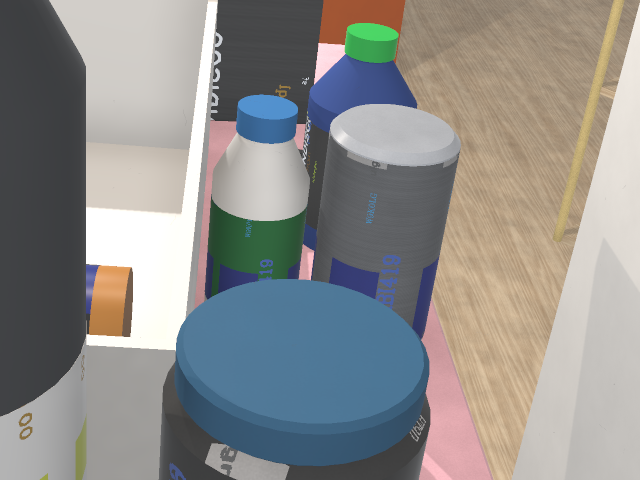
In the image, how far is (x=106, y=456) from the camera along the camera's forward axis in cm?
37.7

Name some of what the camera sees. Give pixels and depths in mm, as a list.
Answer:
- bottle (258, 199): 523 mm
- can (386, 205): 514 mm

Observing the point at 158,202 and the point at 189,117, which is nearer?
the point at 158,202

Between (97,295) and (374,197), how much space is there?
0.456 feet

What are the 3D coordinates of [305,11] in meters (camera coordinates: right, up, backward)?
(-0.011, 0.166, -0.771)

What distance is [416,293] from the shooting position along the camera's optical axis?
548 mm

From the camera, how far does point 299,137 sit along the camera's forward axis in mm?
797

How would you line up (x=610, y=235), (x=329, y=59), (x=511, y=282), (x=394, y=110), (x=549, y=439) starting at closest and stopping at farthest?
1. (x=394, y=110)
2. (x=329, y=59)
3. (x=610, y=235)
4. (x=549, y=439)
5. (x=511, y=282)

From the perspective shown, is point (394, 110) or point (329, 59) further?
point (329, 59)

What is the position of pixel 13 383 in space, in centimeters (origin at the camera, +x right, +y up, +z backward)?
(-7.6, -3.6, -26.4)

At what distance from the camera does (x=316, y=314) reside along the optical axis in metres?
0.32

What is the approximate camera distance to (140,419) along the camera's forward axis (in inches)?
14.53

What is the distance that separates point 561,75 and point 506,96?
0.26 m

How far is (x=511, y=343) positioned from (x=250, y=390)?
1.45m

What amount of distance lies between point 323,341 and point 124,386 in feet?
0.28

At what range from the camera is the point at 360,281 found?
0.54 metres

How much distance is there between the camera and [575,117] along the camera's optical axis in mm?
2556

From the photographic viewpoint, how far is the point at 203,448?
294 mm
